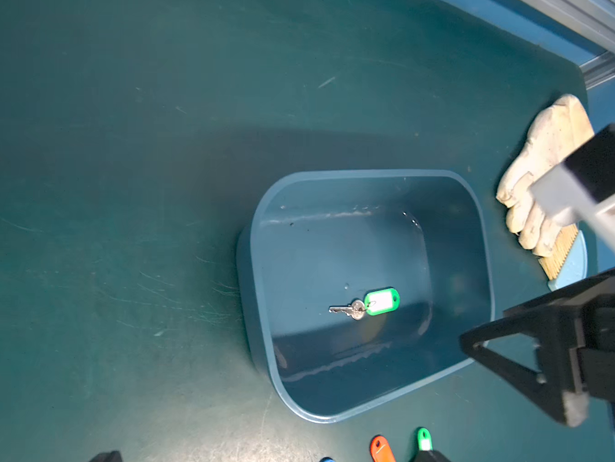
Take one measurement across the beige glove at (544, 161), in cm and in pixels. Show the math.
True span ~ 23.5 cm
Edges: (518, 240), (568, 94)
Span in pixels = sqrt((568 - 518)**2 + (240 - 94)**2) = 154 px
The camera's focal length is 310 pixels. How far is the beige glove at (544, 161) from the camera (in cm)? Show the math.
Depth = focal length * true span / span in pixels = 310 * 23.5 / 154 = 47.3 cm
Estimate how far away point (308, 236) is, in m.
0.283
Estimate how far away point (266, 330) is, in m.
0.194
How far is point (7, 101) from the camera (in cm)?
19.7
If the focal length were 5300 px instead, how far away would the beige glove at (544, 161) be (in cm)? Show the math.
Depth = focal length * true span / span in pixels = 5300 * 23.5 / 154 = 808.8 cm
